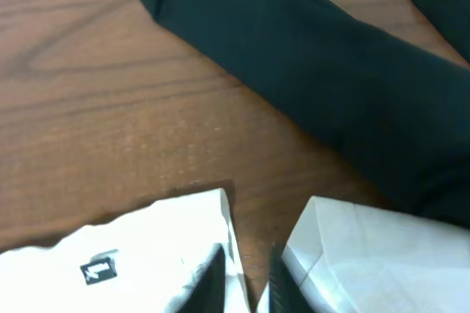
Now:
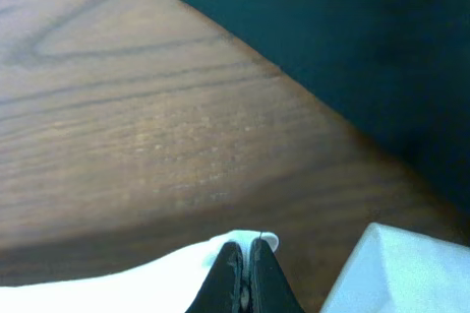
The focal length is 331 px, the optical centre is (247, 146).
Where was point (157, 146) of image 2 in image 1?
[143, 146]
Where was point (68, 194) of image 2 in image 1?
[68, 188]
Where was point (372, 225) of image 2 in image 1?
[312, 197]
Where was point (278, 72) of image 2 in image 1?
[239, 84]
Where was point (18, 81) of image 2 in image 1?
[14, 94]
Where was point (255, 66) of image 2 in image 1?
[221, 79]
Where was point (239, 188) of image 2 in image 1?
[211, 175]
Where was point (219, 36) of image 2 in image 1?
[191, 54]
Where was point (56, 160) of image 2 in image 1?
[55, 160]
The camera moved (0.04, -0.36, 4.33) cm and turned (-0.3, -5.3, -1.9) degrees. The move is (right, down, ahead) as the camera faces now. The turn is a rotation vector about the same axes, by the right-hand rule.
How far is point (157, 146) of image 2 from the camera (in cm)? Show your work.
Match in image 1: (143, 146)
Lens distortion: small
With the camera's turn undone = (143, 146) rotated by (0.3, 5.3, 1.9) degrees = (176, 141)
Disparity in x = 176 - 157 = 19 px
Pixels from centre = 176 - 247 = -71 px
Depth = (focal length * move right - pixels from centre * move ahead) / disparity = (331 * 0.04 - (-71) * 4.33) / 19 = (13.24 - (-307.43)) / 19 = 320.67 / 19 = 16.9 cm
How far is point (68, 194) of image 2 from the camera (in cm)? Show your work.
Match in image 1: (68, 188)
Lens distortion: small
With the camera's turn undone = (68, 188) rotated by (0.3, 5.3, 1.9) degrees = (105, 179)
Disparity in x = 105 - 68 = 37 px
Pixels from centre = 105 - 247 = -142 px
Depth = (focal length * move right - pixels from centre * move ahead) / disparity = (331 * 0.04 - (-142) * 4.33) / 37 = (13.24 - (-614.86)) / 37 = 628.1 / 37 = 17.0 cm
